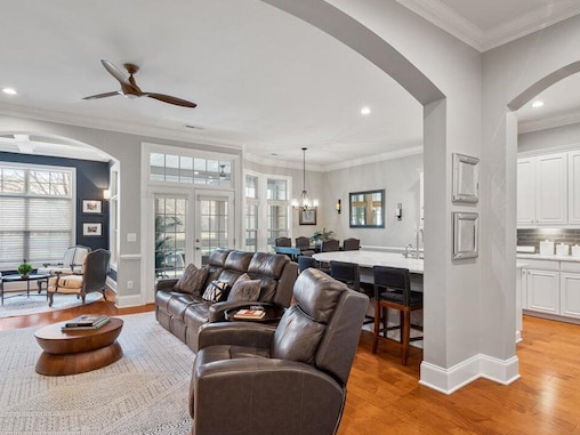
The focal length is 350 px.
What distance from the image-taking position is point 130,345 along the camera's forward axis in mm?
4106

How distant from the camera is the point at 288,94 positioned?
4651mm

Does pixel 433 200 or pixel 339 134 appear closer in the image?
pixel 433 200

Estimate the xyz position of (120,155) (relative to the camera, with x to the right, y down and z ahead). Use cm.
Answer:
(-286, -104, 614)

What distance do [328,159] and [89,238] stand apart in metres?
5.92

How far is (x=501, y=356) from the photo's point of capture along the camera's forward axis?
2.96 m

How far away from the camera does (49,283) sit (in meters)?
6.26

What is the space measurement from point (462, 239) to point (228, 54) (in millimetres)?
2846

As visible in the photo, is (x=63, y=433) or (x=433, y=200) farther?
(x=433, y=200)

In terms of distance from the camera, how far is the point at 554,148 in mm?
5047

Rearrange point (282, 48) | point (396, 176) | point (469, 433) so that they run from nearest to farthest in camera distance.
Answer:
point (469, 433), point (282, 48), point (396, 176)

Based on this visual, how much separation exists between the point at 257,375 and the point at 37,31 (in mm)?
3521

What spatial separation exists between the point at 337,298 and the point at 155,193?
5.24m

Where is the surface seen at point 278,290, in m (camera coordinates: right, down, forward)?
(-0.12, 0.78, 3.72)

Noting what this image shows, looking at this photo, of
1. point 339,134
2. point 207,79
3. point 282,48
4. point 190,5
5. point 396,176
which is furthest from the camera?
point 396,176

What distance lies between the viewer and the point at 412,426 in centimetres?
233

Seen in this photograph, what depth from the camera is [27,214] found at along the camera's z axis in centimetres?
769

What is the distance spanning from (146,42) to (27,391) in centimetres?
321

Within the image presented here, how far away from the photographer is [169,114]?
563 cm

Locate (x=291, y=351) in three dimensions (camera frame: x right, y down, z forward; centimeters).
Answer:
(1, 80, 207)

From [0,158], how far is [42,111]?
288cm

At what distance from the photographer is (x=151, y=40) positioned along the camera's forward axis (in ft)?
11.0

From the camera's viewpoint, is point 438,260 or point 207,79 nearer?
point 438,260
